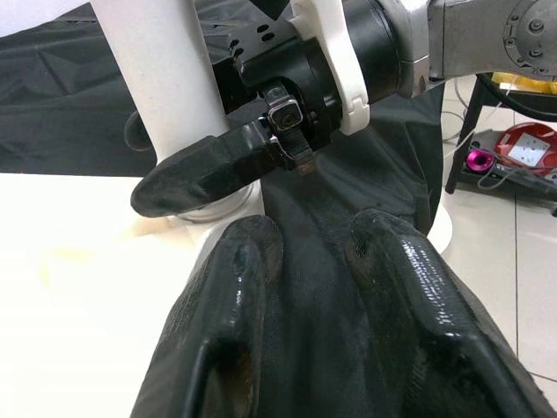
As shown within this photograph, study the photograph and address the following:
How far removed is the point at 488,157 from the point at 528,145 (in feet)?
0.371

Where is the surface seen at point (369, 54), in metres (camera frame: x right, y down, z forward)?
(0.039, -0.066, 0.154)

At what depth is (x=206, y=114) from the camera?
163mm

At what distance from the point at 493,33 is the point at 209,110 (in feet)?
0.405

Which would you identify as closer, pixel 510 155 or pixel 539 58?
pixel 539 58

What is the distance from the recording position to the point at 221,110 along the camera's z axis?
171 mm

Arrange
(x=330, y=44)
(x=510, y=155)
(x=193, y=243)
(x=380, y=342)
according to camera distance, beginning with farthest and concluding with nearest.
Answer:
(x=510, y=155) > (x=193, y=243) > (x=330, y=44) > (x=380, y=342)

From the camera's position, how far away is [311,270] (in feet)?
0.607

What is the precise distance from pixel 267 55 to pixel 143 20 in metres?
0.050

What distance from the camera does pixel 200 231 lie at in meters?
0.175

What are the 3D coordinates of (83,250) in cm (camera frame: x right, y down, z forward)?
(-9.6, 2.0, 17.7)

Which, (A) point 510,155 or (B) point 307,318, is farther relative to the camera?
(A) point 510,155

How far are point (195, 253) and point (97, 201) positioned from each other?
0.066 m

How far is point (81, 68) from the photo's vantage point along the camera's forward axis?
0.372 meters

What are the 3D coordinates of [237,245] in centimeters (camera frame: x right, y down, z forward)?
(-0.8, 0.7, 7.4)

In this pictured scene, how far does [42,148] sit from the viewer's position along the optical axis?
27.3cm

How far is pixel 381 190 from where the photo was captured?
0.226 meters

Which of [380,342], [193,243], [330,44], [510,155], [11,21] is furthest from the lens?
[510,155]

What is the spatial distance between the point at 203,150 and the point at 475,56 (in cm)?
12.4

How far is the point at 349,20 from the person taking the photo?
0.501 ft

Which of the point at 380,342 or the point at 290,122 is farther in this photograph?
the point at 290,122

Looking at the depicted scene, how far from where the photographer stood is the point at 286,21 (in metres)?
0.142

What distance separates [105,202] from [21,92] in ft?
0.798
